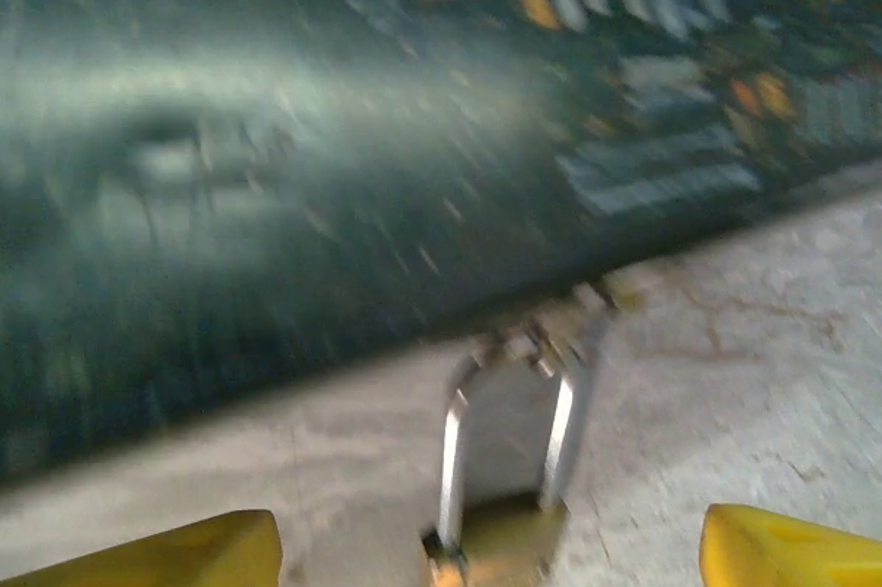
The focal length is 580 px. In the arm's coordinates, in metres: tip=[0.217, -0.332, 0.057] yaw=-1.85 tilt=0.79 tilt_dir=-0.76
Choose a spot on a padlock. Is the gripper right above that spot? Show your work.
Padlock: at (494, 565)
Spot straight below the gripper: (453, 530)
Error right in the picture ≈ 0.009 m
Error up in the picture ≈ -0.007 m
Picture right, in the arm's axes = (cos(yaw), sin(yaw)) = (cos(-1.85), sin(-1.85)) = (-0.276, -0.961)
Picture up, in the arm's axes = (-sin(yaw), cos(yaw)) = (0.961, -0.276)
Move = error right * picture right + error up * picture up = 0.009 * (-0.276, -0.961) + (-0.007) * (0.961, -0.276) = (-0.009, -0.007) m
Goal = tip + move = (0.217, -0.332) + (-0.009, -0.007) = (0.208, -0.339) m
Length of the move = sqrt((-0.009)^2 + (-0.007)^2) = 0.011 m
Lined up (within 0.02 m)? 0.011 < 0.02, so yes
